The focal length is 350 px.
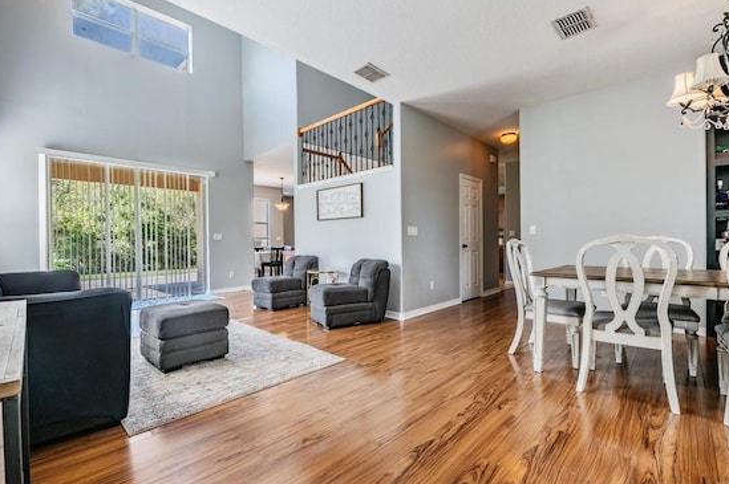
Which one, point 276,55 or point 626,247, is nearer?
point 626,247

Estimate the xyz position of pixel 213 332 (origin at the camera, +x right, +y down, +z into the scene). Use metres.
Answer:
(-1.29, 0.77, 2.95)

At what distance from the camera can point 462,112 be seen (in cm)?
506

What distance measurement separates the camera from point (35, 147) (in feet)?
17.0

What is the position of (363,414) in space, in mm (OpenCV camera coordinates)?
(-14, 1030, 2097)

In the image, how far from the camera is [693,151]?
3.77 metres

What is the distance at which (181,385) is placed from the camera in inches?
97.2

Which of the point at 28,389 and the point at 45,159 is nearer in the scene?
the point at 28,389

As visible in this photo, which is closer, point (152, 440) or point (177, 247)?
point (152, 440)

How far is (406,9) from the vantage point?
279 cm

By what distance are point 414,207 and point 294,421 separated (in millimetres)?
3441

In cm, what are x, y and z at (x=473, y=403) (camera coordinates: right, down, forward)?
(68, 102, 223)

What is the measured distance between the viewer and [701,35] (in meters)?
3.22

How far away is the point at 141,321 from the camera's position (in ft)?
9.83

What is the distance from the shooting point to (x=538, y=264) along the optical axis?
474 cm

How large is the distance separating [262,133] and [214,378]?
571 cm

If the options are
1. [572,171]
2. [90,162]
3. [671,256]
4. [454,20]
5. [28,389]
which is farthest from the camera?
[90,162]

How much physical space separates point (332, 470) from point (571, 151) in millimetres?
4530

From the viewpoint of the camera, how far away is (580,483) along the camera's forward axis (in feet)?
4.93

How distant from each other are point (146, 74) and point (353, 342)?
632cm

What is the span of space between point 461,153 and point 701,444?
4885 millimetres

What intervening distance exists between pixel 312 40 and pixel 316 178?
123 inches

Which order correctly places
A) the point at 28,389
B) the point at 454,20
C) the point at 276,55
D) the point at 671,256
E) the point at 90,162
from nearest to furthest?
the point at 28,389, the point at 671,256, the point at 454,20, the point at 90,162, the point at 276,55
